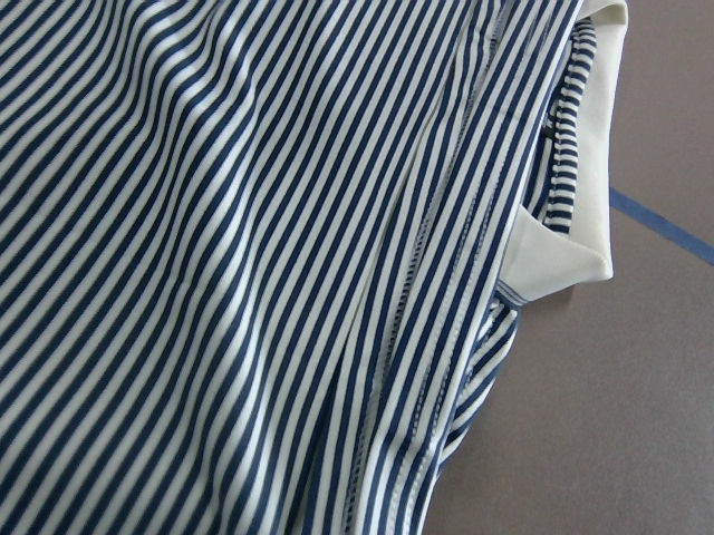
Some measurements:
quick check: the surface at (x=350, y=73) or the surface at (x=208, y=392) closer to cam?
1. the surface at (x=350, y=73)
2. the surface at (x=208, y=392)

2. the surface at (x=208, y=392)

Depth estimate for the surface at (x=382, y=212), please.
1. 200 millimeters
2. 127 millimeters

1. 200 millimeters

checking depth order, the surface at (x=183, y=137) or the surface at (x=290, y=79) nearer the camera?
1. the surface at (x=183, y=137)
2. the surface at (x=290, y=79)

1. the surface at (x=183, y=137)

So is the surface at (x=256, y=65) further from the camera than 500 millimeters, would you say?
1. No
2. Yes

1. No

